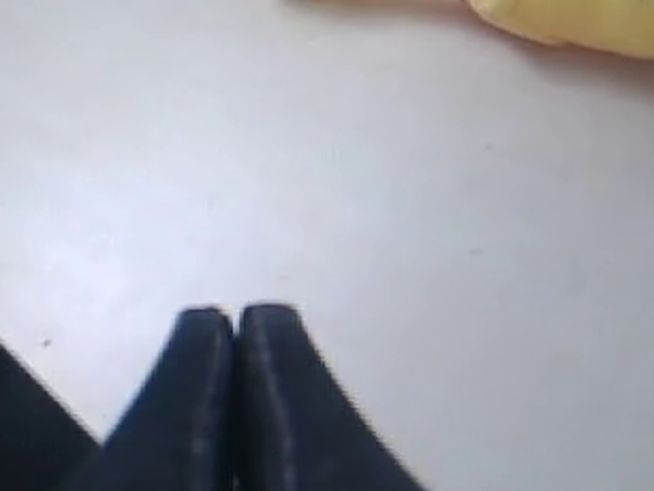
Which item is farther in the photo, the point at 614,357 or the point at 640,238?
the point at 640,238

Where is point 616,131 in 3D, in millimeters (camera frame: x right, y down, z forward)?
(129, -52, 483)

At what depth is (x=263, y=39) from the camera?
23.08 inches

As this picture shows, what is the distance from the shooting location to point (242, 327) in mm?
113

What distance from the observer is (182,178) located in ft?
1.73

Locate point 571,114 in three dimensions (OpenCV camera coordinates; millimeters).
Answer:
(113, -61, 496)

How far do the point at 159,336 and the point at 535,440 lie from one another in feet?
0.54

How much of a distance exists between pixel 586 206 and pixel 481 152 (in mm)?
56

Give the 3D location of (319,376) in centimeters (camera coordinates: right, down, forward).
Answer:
(-0.1, 1.2, 9.9)

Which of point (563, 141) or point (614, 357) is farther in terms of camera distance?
point (563, 141)

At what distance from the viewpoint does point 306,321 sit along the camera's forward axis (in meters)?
0.46

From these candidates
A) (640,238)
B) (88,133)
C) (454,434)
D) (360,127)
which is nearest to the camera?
(454,434)

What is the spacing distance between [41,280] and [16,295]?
0.045ft

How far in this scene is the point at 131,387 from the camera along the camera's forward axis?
45.5 cm

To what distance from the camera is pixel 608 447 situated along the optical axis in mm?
393

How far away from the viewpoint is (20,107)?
0.60 m

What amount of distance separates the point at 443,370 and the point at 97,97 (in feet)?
0.90

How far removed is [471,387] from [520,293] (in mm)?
47

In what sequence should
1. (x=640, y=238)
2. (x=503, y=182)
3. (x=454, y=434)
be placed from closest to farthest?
(x=454, y=434) < (x=640, y=238) < (x=503, y=182)

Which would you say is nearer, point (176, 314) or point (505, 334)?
point (505, 334)

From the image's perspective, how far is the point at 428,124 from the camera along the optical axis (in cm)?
51.2

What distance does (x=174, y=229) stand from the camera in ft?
1.66

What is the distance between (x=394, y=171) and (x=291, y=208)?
0.05 metres
